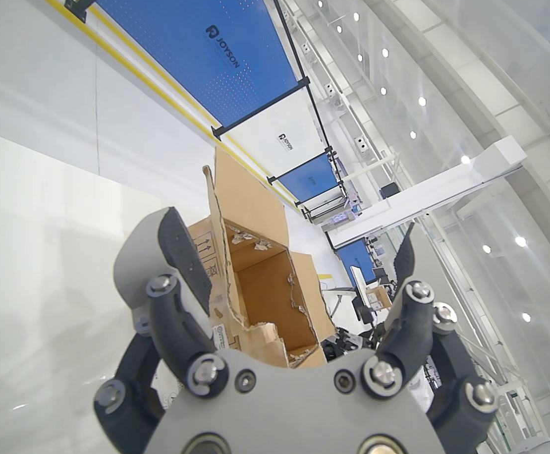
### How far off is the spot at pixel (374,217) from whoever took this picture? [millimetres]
5831 millimetres.

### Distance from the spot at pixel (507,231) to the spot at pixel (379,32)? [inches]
241.2 inches.

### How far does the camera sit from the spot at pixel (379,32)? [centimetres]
572.0 centimetres.

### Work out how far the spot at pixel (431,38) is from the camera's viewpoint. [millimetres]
4821 millimetres.

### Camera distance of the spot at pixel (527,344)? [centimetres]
529.3 centimetres.

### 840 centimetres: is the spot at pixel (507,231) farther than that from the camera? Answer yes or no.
No.

